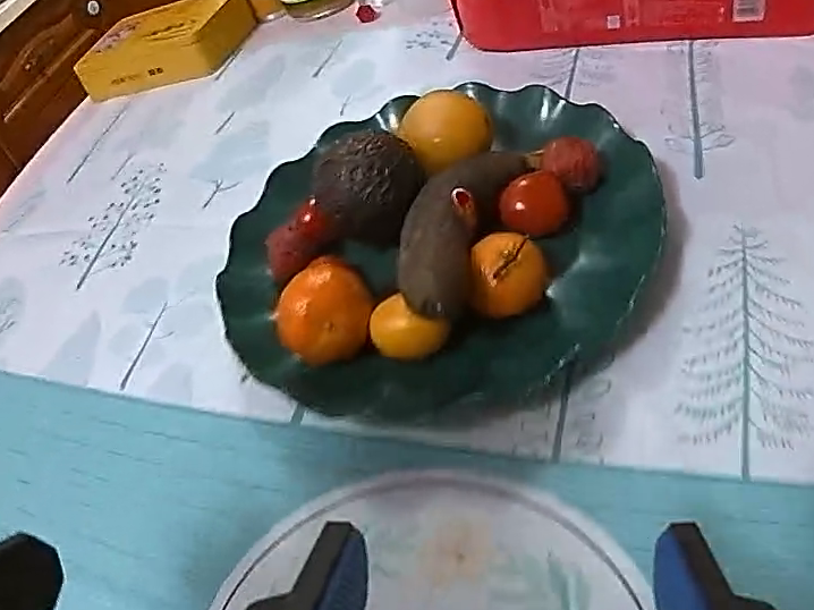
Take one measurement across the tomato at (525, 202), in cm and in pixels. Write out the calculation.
True span ≈ 3.5 cm
Endpoints: (499, 202), (568, 202)
Span in the image = 568 - 499 = 69 px
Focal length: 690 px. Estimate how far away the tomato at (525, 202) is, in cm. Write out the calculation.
Distance from the camera = focal length · true span / span in the image = 690 · 3.5 / 69 = 35.0 cm
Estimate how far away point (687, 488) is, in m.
0.273
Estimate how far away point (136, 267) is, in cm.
42.1
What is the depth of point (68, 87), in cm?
127.7
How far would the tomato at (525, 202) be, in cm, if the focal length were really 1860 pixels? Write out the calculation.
Distance from the camera = focal length · true span / span in the image = 1860 · 3.5 / 69 = 94.3 cm
